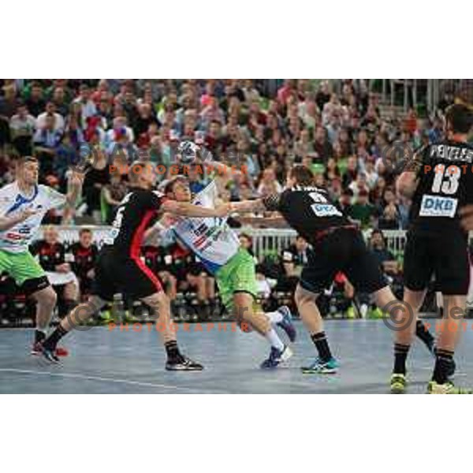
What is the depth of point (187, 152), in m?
21.078
